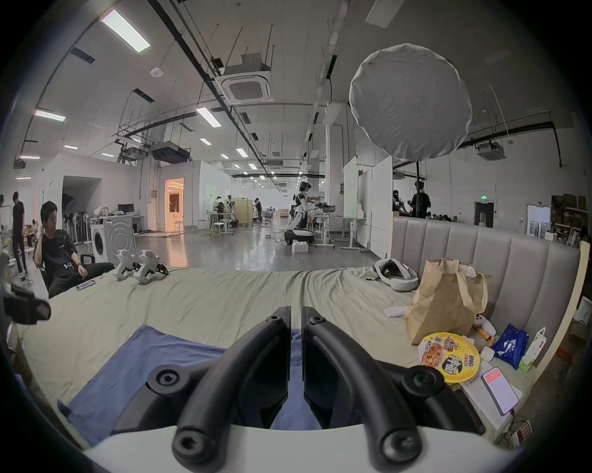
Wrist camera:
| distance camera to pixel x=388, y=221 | 253.2 centimeters |
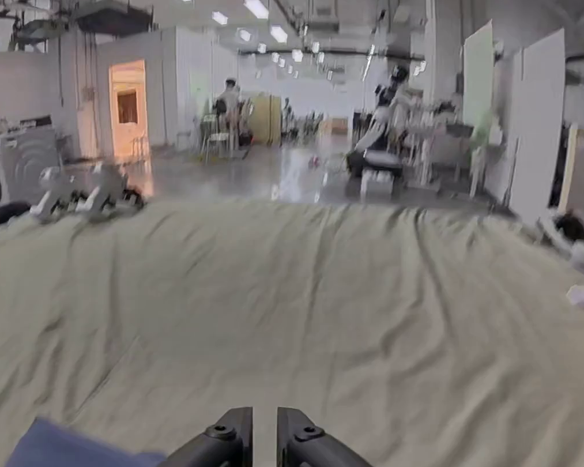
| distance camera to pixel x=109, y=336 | 35.7 centimeters |
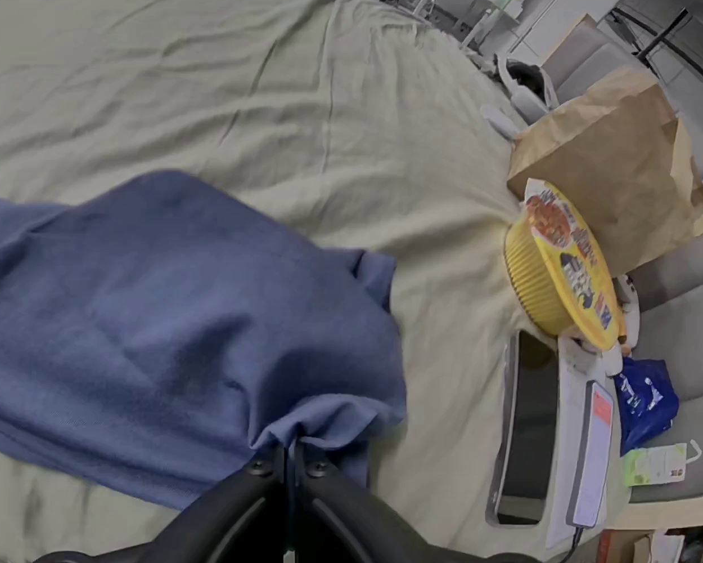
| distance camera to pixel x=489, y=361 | 23.7 centimeters |
